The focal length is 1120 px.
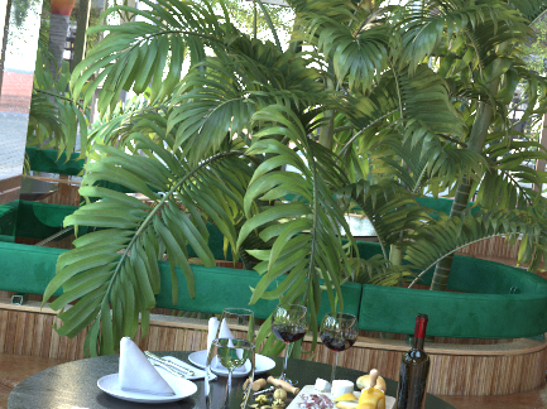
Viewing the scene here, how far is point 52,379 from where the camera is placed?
2870 mm

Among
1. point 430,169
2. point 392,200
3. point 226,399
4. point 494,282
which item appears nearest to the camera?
point 226,399

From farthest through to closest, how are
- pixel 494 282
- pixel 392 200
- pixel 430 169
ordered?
pixel 494 282, pixel 392 200, pixel 430 169

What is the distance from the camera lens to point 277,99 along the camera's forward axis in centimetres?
417

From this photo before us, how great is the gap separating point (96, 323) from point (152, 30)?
1107 mm

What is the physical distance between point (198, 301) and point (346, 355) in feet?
1.85

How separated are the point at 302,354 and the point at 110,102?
1137mm

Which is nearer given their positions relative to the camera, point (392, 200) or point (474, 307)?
point (474, 307)

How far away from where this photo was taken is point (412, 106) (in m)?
4.55

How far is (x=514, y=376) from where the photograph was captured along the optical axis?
428 cm

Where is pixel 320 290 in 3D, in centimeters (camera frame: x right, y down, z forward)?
(16, 30, 389)

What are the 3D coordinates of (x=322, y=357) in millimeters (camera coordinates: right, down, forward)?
(183, 559, 4142)

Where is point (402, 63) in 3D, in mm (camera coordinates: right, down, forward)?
(472, -523, 4139)

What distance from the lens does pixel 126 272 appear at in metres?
4.03

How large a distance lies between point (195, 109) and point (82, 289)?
74cm

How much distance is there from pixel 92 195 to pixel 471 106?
1.68 metres

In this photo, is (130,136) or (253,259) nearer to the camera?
(130,136)

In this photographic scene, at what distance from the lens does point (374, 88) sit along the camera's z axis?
4.63 m

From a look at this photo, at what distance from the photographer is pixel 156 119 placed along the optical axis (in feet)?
14.3

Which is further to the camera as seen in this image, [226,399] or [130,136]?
[130,136]

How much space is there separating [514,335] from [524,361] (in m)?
0.14

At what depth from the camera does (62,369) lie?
2969mm

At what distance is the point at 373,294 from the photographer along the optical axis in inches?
162
